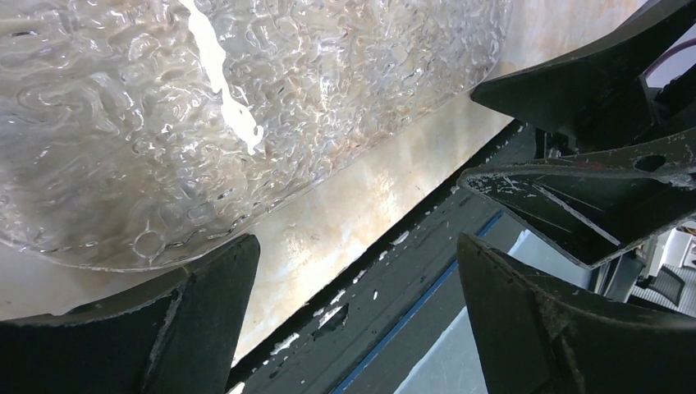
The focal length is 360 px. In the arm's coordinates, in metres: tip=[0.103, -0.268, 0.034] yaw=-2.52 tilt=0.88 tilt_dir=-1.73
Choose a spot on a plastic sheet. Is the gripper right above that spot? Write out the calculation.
Plastic sheet: pixel (136, 182)
Going straight down, the gripper lands at: (310, 222)
Error right in the image ≈ -0.071 m
Error up in the image ≈ 0.033 m
Image right, in the arm's axes = (cos(yaw), sin(yaw)) = (cos(-2.52), sin(-2.52)) = (-0.813, -0.582)
Image up, in the arm's axes = (-sin(yaw), cos(yaw)) = (0.582, -0.813)
Move = error right × image right + error up × image up = -0.071 × (-0.813, -0.582) + 0.033 × (0.582, -0.813) = (0.077, 0.014) m
Goal = tip + move = (0.103, -0.268) + (0.077, 0.014) = (0.180, -0.254) m
Length of the move = √(0.077² + 0.014²) = 0.078 m
Lined up (within 0.02 m)? 0.078 ≥ 0.02, so no
